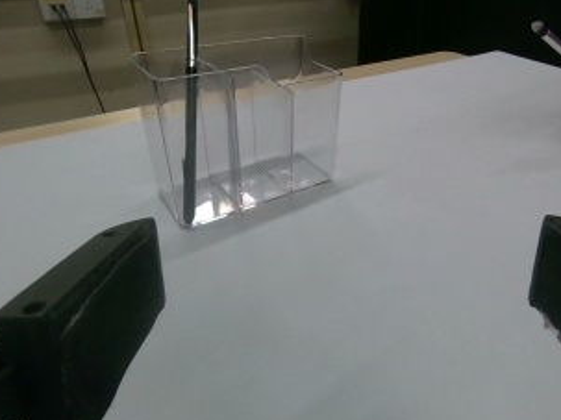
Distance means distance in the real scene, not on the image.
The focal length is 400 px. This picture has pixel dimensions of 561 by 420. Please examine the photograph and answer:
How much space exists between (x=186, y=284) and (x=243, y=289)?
0.110 feet

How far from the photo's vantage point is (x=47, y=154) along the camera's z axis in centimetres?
36.3

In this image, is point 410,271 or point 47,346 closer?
point 47,346

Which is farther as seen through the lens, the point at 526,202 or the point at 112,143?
the point at 112,143

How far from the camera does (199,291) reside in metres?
0.229

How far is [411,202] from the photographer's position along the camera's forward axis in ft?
0.976

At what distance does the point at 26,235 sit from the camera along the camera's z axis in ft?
0.891

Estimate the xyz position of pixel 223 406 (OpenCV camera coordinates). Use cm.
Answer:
(-2.4, 8.4, 17.5)

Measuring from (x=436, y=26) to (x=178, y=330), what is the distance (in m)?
1.510

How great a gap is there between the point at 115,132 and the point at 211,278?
234 mm

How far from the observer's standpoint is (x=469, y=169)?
338 mm

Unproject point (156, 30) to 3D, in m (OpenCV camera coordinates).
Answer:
(-0.432, -0.629, 1.425)

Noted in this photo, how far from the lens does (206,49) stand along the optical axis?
0.278 m

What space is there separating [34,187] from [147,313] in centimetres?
29.3

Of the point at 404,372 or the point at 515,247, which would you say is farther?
the point at 515,247

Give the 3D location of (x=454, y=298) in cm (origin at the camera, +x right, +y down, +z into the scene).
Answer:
(9.8, 5.0, 21.9)

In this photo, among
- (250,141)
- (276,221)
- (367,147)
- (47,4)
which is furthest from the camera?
(47,4)

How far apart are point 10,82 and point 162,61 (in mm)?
1270

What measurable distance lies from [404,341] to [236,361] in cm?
8.4

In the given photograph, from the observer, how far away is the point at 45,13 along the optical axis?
121.4cm

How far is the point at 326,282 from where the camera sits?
232 mm

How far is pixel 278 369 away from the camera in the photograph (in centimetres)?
18.8

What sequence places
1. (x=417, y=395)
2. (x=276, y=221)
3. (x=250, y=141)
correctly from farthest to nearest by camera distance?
(x=276, y=221), (x=250, y=141), (x=417, y=395)
